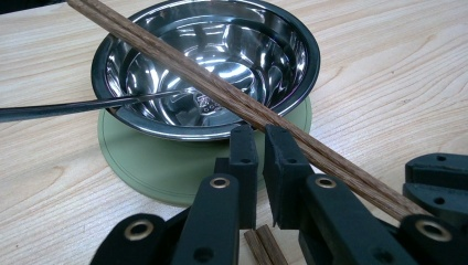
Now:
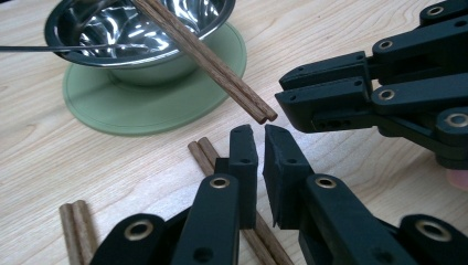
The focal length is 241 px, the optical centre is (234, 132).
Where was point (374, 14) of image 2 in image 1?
[460, 78]
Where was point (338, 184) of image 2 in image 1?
on the gripper
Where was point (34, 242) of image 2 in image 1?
out of view
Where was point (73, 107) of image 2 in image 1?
[108, 154]
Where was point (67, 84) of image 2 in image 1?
[104, 120]
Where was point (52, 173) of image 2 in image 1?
[77, 242]
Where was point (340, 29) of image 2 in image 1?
[419, 92]
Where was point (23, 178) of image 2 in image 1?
[43, 242]
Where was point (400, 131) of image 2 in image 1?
moved
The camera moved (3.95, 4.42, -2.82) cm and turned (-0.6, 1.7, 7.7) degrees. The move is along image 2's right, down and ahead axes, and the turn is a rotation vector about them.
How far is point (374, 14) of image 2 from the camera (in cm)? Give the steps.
Same point in image 1: (460, 78)
Lens distortion: small
Corrected for the turn = (460, 78) rotated by (0.6, -1.7, -7.7) degrees = (438, 48)
Shift in x = 438 − 374 = 64 px
Pixels from centre = 438 − 234 = 204 px
Depth = (focal length × move right − pixels from centre × move ahead) / shift = (241 × 3.95 − 204 × (-2.82)) / 64 = (951.95 − (-575.28)) / 64 = 1527.23 / 64 = 23.9 cm
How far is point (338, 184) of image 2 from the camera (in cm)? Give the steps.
Same point in image 1: it moves with the camera, so can't triangulate
Depth by eye ≈ 5.7 cm
